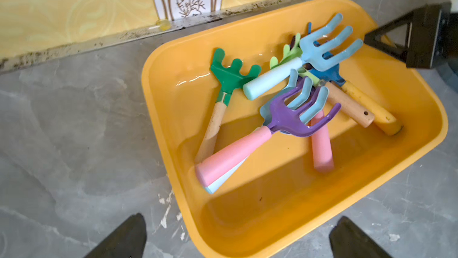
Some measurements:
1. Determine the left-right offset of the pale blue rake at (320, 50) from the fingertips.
Right 5.5 inches.
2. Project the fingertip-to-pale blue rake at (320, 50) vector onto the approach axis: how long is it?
10.7 inches.
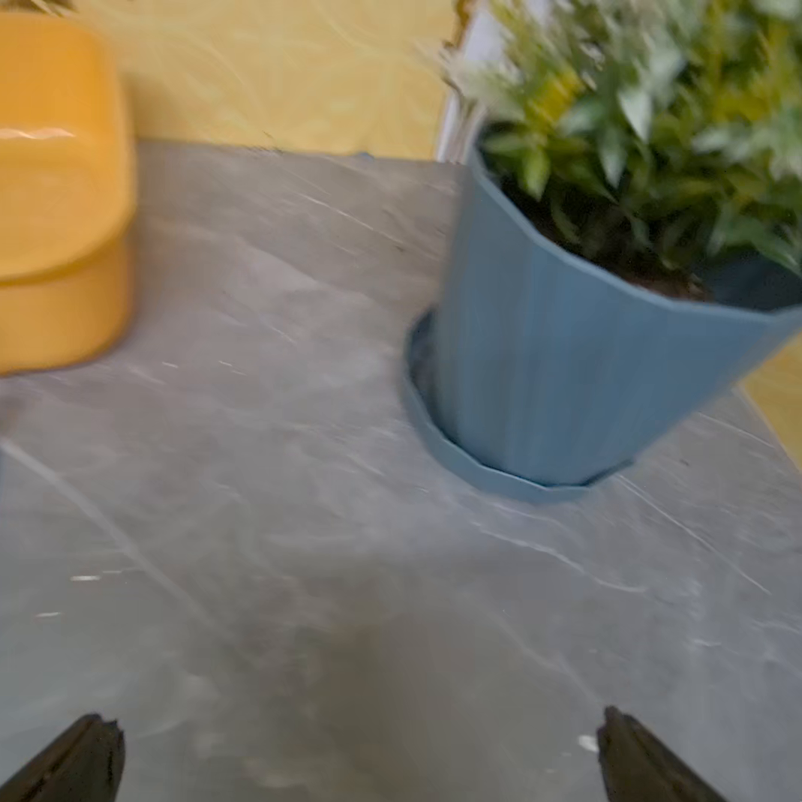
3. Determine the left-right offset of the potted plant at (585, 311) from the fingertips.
Right 3.0 inches.
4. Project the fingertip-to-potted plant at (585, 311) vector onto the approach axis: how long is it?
3.9 inches.
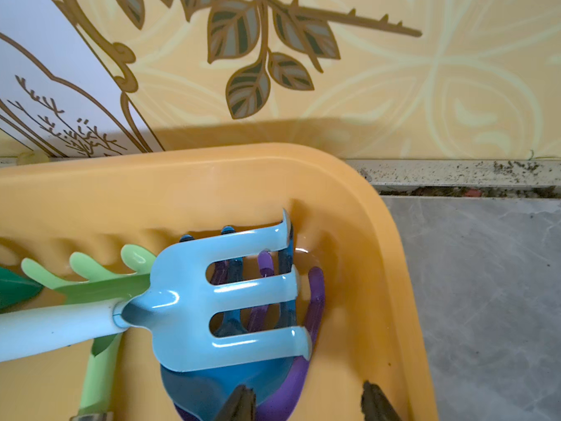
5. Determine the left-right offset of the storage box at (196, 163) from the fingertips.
Left 1.8 inches.
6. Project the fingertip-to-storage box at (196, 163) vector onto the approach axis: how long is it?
2.4 inches.
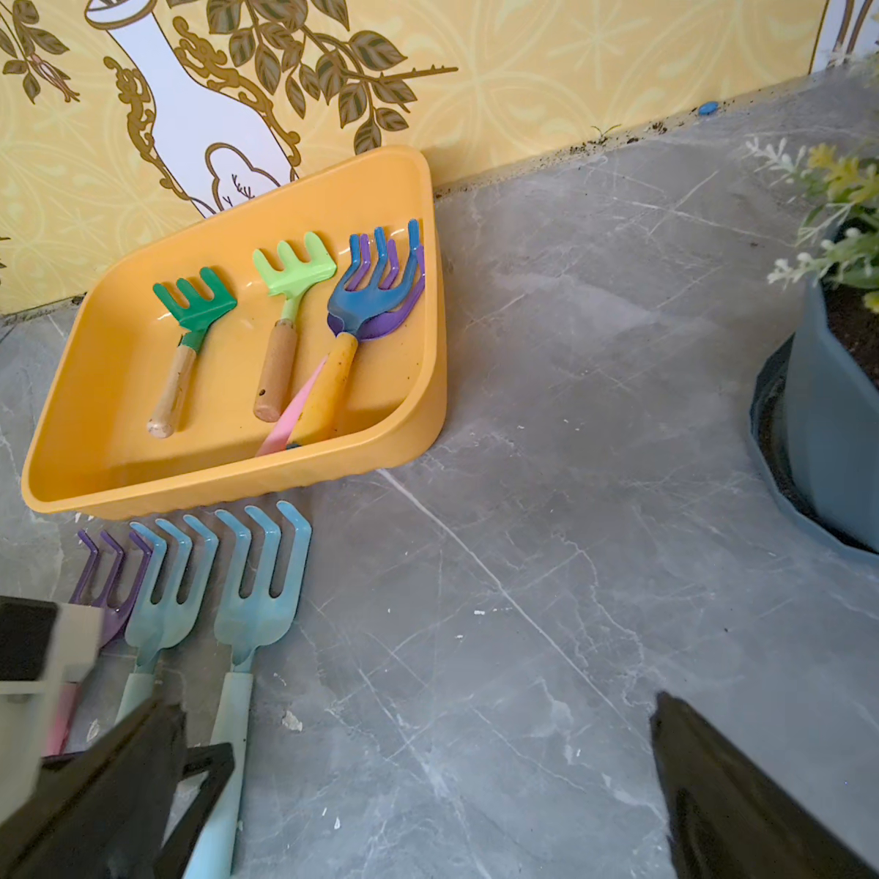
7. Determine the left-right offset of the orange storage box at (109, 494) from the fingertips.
Left 8.0 inches.
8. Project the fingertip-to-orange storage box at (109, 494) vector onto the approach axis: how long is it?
9.0 inches.
